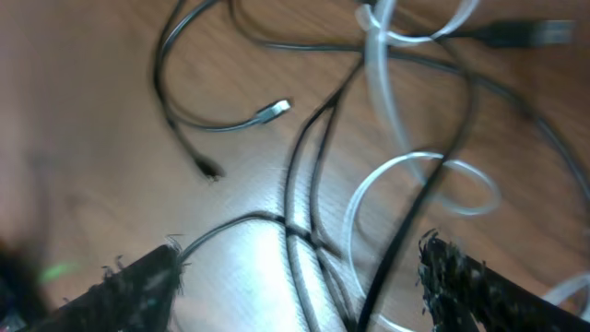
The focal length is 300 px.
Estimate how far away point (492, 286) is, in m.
0.07
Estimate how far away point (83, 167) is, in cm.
34.4
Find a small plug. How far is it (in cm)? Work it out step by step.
Position in the image: (277, 109)
Endpoints: (257, 120), (289, 101)
Size in the image = √((289 - 257)² + (120 - 101)²) = 37 px
True size ≈ 3.1 cm
Distance from the camera = focal length × true size / size in the image = 300 × 3.1 / 37 = 25.1 cm
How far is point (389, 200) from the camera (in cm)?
21.6
